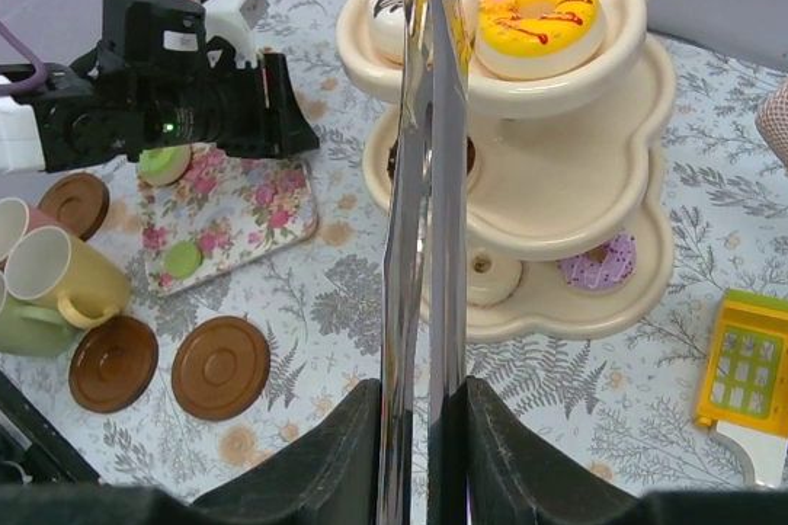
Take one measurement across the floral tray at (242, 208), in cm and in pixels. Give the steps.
True size ≈ 20.9 cm
Edges: (143, 237), (304, 169)
Size in the image = √((304 − 143)² + (237 − 169)²) = 175 px
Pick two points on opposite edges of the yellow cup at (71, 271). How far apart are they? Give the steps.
True size ≈ 7.4 cm
Edges: (55, 308), (85, 244)
Size in the image = √((85 − 55)² + (308 − 244)²) = 71 px
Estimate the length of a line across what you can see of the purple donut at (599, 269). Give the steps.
True size ≈ 6.2 cm
Edges: (568, 283), (635, 252)
Size in the image = √((635 − 568)² + (283 − 252)²) = 74 px
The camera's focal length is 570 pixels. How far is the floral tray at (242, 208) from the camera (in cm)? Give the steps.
Distance from the camera = focal length × true size ÷ size in the image = 570 × 20.9 ÷ 175 = 68.1 cm
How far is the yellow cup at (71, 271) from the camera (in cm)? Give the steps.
Distance from the camera = focal length × true size ÷ size in the image = 570 × 7.4 ÷ 71 = 59.4 cm
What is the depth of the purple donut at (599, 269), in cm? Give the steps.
Distance from the camera = focal length × true size ÷ size in the image = 570 × 6.2 ÷ 74 = 47.8 cm
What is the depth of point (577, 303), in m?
0.51
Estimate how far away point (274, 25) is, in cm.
75.4
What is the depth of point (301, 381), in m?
0.57
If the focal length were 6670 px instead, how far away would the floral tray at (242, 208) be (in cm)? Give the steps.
Distance from the camera = focal length × true size ÷ size in the image = 6670 × 20.9 ÷ 175 = 796.6 cm
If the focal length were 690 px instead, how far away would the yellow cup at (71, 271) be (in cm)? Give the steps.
Distance from the camera = focal length × true size ÷ size in the image = 690 × 7.4 ÷ 71 = 71.9 cm
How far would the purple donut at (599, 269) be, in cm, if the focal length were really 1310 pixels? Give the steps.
Distance from the camera = focal length × true size ÷ size in the image = 1310 × 6.2 ÷ 74 = 109.8 cm
